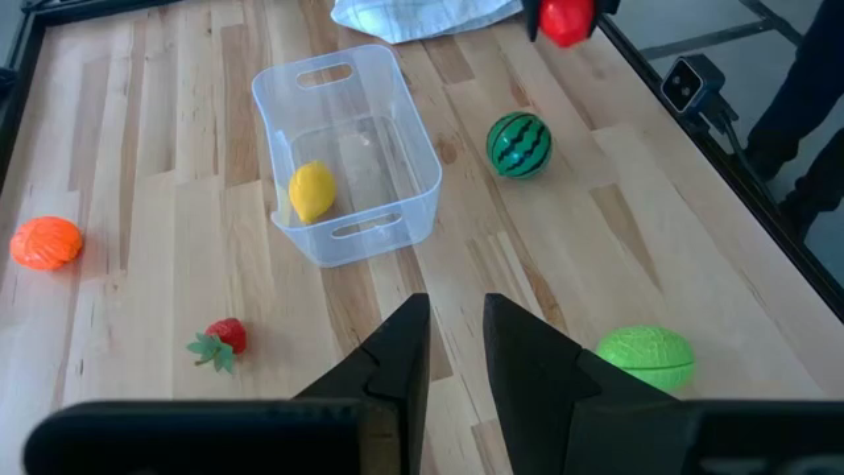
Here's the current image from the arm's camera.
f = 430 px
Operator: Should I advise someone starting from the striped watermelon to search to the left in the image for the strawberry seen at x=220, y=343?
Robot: Yes
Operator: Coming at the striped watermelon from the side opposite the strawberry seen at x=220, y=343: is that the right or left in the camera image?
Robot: Right
